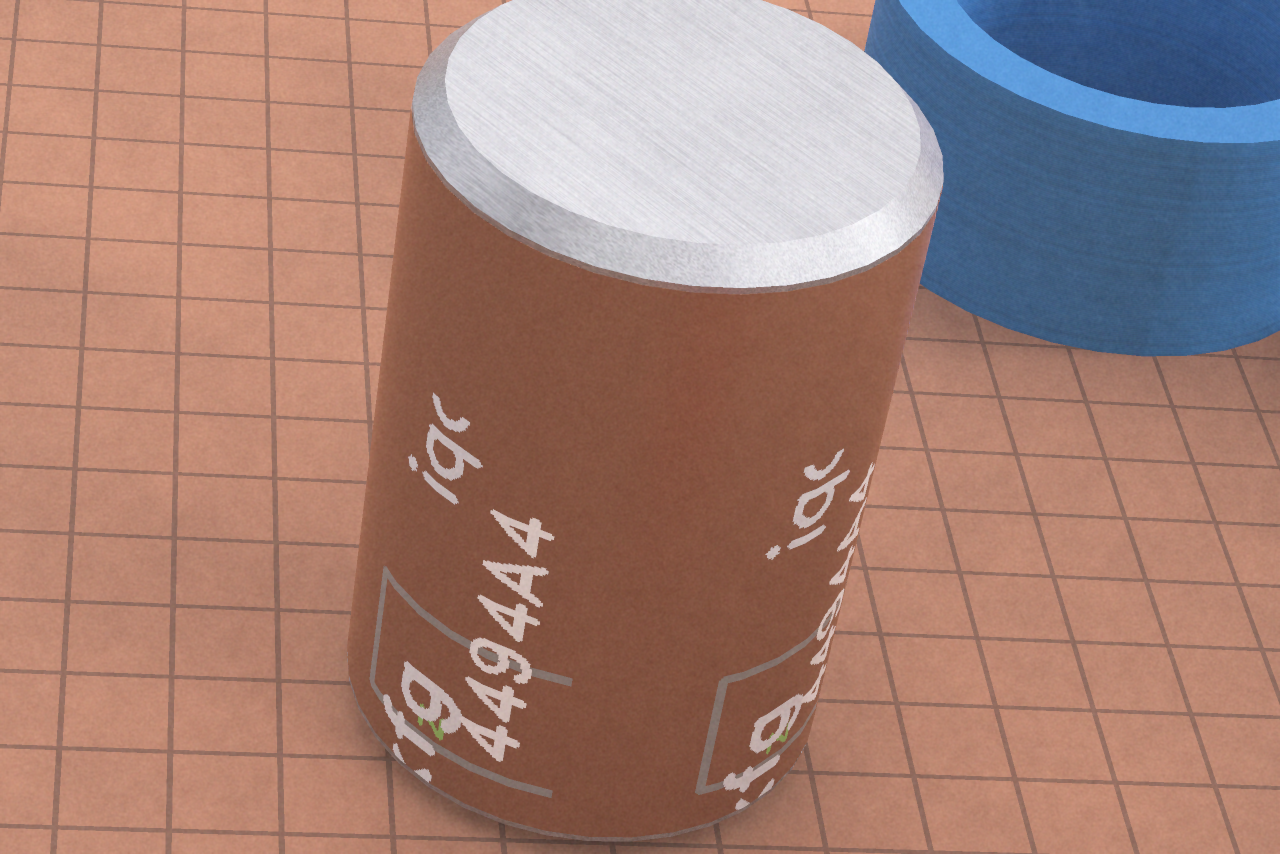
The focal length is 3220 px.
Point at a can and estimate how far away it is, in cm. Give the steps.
Location: (630, 404)
Endpoints: (378, 385), (879, 444)
Size in the image = √((879 − 378)² + (444 − 385)²) = 504 px
True size ≈ 7.2 cm
Depth = focal length × true size ÷ size in the image = 3220 × 7.2 ÷ 504 = 46.0 cm
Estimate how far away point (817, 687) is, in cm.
49.0
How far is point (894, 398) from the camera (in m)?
0.582
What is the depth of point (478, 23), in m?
0.451
